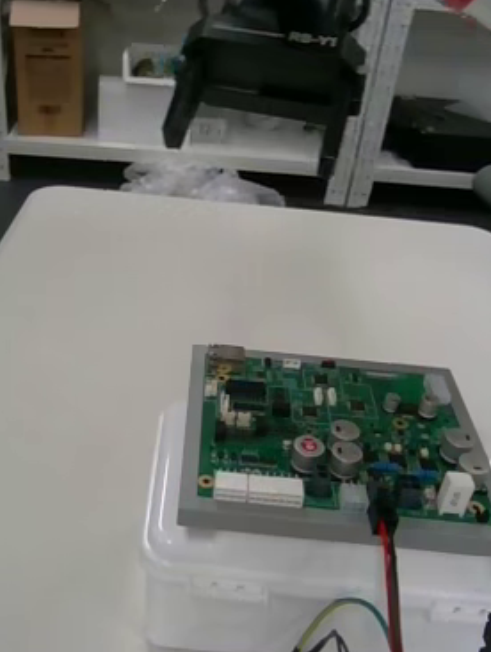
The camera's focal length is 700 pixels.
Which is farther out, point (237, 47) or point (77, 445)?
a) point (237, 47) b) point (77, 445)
b)
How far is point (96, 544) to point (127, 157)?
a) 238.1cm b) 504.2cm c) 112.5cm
a)
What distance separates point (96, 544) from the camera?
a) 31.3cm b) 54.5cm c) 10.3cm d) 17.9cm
b)
